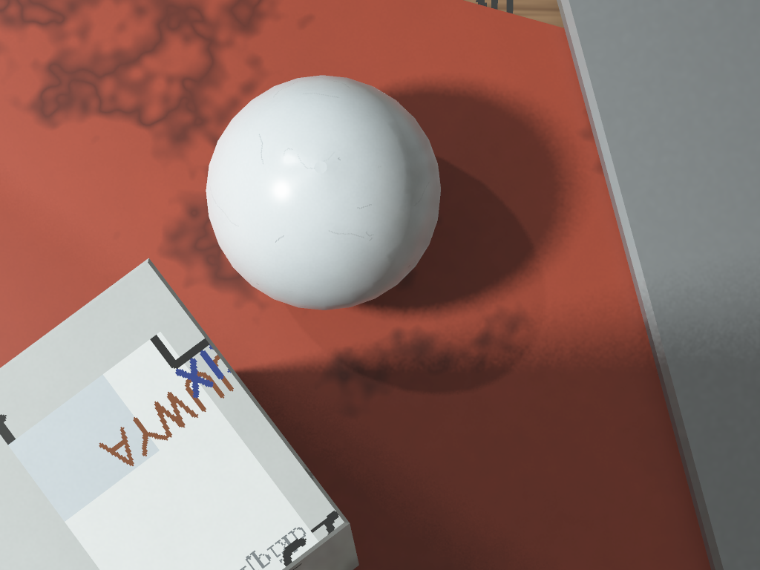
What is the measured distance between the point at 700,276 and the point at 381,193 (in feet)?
0.350

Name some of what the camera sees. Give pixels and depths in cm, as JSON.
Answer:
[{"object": "ball", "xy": [323, 192], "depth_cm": 62.1}]

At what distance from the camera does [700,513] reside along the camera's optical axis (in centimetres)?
66.2

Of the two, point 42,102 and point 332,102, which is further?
point 42,102

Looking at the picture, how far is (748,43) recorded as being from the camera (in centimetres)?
68.3

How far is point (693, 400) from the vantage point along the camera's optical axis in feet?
2.184

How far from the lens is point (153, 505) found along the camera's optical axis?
48.1cm

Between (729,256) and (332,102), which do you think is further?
(729,256)

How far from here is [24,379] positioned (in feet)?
1.592

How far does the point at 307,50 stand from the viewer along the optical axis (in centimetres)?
69.6

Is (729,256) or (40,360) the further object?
(729,256)

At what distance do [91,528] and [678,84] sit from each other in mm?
274

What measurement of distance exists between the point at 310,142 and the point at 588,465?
0.132 metres

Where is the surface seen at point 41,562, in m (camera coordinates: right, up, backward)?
(-0.071, -0.058, -0.479)

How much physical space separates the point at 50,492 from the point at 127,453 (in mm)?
18

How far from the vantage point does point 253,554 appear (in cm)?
47.9

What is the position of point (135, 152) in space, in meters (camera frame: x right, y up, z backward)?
(-0.074, 0.040, -0.690)

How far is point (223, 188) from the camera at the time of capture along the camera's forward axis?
63.5cm
